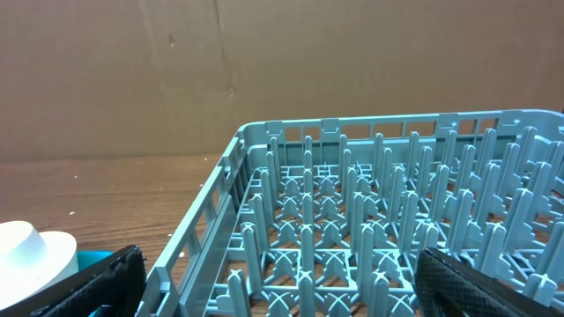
**Which is nearer to us in this shot, the spot at pixel (451,292) or the spot at pixel (400,34)?**
The spot at pixel (451,292), by the look of it.

**Which is nearer to us in this shot, the spot at pixel (528,259) or the spot at pixel (186,298)?**
The spot at pixel (186,298), by the look of it.

**Which is nearer to us in this shot, the spot at pixel (405,235) or the spot at pixel (87,64)?**
The spot at pixel (405,235), by the look of it.

**Distance of the spot at pixel (178,116) from the lens?**
62.0 cm from the camera.

